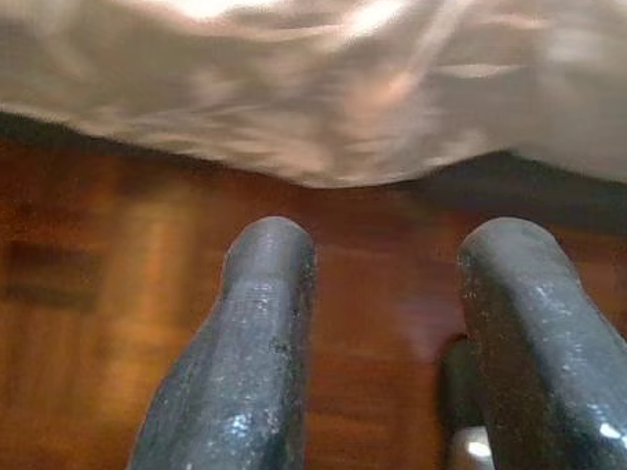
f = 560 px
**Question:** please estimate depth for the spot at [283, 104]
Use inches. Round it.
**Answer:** I'd say 12 inches.

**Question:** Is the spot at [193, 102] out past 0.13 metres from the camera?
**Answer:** Yes

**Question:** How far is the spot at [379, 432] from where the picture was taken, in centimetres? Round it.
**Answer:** It's about 67 centimetres away.

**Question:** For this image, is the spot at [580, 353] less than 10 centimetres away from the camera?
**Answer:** Yes

